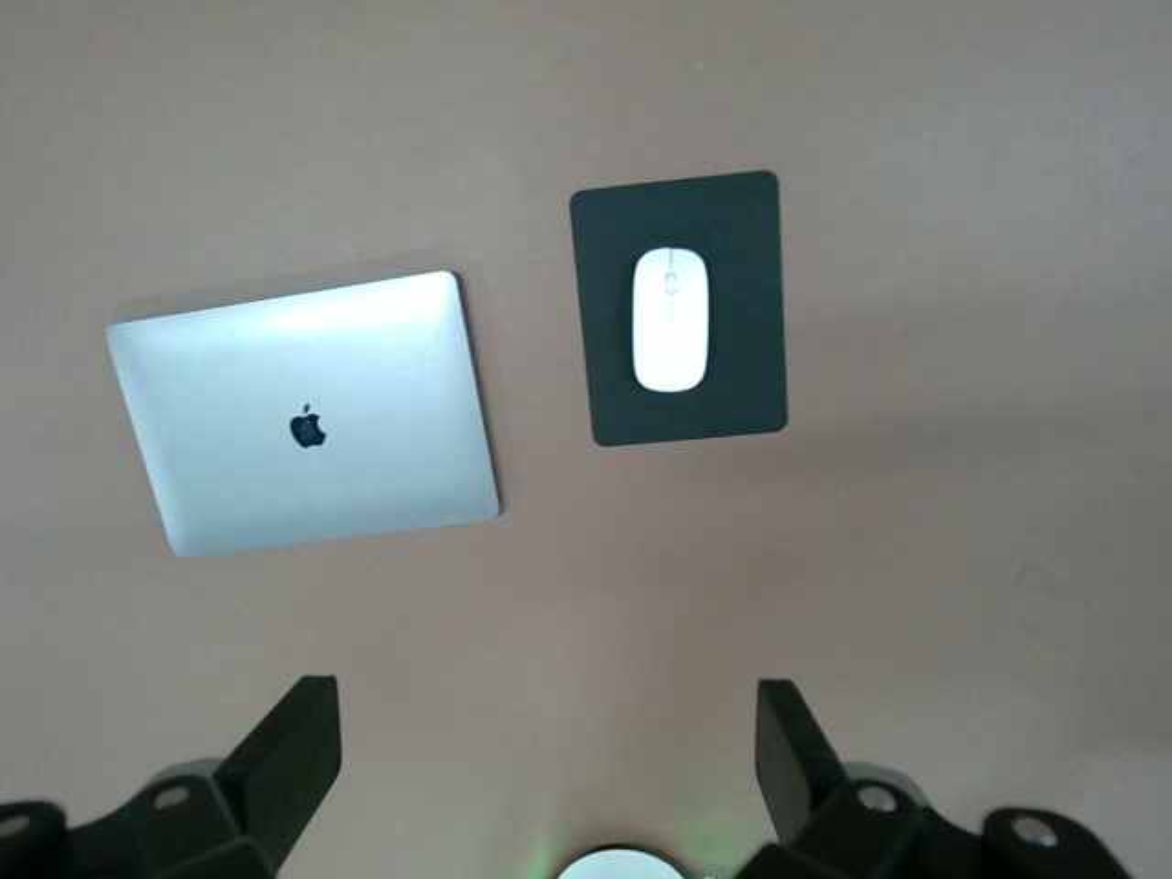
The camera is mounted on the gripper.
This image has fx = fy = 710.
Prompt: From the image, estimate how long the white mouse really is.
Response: approximately 11.1 cm

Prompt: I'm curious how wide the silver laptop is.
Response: approximately 21.1 cm

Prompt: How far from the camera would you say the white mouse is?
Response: approximately 54.7 cm

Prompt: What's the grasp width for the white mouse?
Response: approximately 5.8 cm

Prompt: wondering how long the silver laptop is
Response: approximately 30.4 cm

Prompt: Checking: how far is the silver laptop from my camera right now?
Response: approximately 60.2 cm

